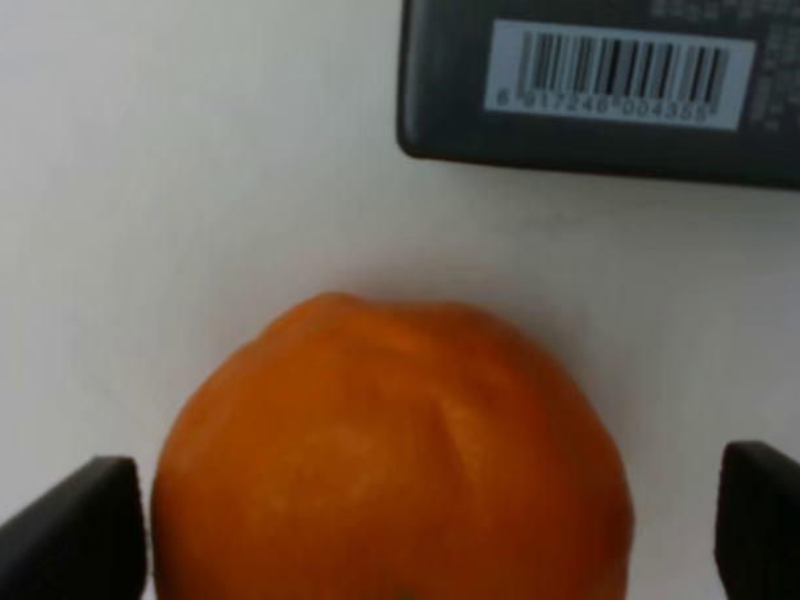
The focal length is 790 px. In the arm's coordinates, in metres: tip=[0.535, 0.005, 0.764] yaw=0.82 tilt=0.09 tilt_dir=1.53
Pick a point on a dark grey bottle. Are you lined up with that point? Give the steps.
Dark grey bottle: at (616, 74)
Going straight down, the gripper lands at: (434, 494)
Offset right in the image ≈ 0.030 m
Offset up in the image ≈ 0.059 m
Image right, in the arm's axes = (cos(yaw), sin(yaw)) = (cos(0.82), sin(0.82)) = (0.682, 0.731)
Image up, in the arm's axes = (-sin(yaw), cos(yaw)) = (-0.731, 0.682)
Move = offset right × image right + offset up × image up = 0.030 × (0.682, 0.731) + 0.059 × (-0.731, 0.682) = (-0.023, 0.062) m
Goal = tip + move = (0.535, 0.005) + (-0.023, 0.062) = (0.512, 0.067) m
Distance to move = √((-0.023)² + 0.062²) = 0.066 m
Lined up (within 0.02 m)? 0.066 ≥ 0.02, so no
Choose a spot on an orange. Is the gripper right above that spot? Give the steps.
Orange: at (392, 455)
Going straight down, the gripper lands at: (434, 494)
Offset right in the image ≈ -0.007 m
Offset up in the image ≈ 0.012 m
Image right, in the arm's axes = (cos(yaw), sin(yaw)) = (cos(0.82), sin(0.82)) = (0.682, 0.731)
Image up, in the arm's axes = (-sin(yaw), cos(yaw)) = (-0.731, 0.682)
Move = offset right × image right + offset up × image up = -0.007 × (0.682, 0.731) + 0.012 × (-0.731, 0.682) = (-0.014, 0.003) m
Goal = tip + move = (0.535, 0.005) + (-0.014, 0.003) = (0.521, 0.008) m
Distance to move = √((-0.014)² + 0.003²) = 0.014 m
Lined up (within 0.02 m)? 0.014 < 0.02, so yes
